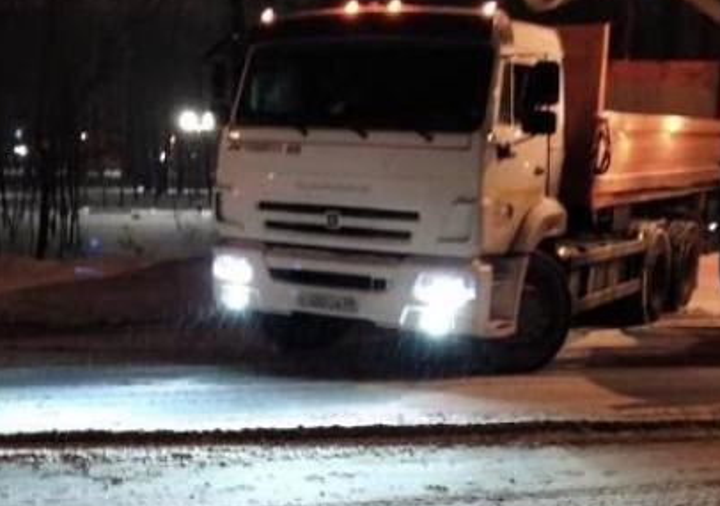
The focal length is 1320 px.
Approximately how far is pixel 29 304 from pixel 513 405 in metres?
6.50

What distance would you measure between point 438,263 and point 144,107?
67.1m

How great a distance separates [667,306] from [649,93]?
260cm

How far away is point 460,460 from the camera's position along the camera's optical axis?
8.60 metres

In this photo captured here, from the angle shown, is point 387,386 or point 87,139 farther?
point 87,139

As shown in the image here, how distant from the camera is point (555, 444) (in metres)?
9.11

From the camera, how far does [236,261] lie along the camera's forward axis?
37.6 feet

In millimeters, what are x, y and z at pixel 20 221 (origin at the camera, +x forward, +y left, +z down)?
(34693, 9040, -848)

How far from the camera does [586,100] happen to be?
12.7m

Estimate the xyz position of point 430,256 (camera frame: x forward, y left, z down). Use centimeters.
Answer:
(1066, -56, 3)

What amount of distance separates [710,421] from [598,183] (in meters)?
3.49

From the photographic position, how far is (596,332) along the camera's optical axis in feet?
47.9

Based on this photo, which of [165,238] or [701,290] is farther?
[165,238]

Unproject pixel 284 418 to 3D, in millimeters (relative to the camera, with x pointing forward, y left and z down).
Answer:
(9495, 545, 1188)

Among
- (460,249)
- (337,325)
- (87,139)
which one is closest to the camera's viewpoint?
(460,249)

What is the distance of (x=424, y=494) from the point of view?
7.76 metres

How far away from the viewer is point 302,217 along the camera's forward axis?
1110 centimetres

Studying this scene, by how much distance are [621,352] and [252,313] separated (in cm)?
387

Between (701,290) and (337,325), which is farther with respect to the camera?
(701,290)

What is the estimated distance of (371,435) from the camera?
9.09m

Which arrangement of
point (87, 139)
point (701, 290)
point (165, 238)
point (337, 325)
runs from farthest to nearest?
point (87, 139) → point (165, 238) → point (701, 290) → point (337, 325)

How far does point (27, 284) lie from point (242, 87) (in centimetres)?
541

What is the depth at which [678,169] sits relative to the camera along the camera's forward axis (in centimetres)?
1546
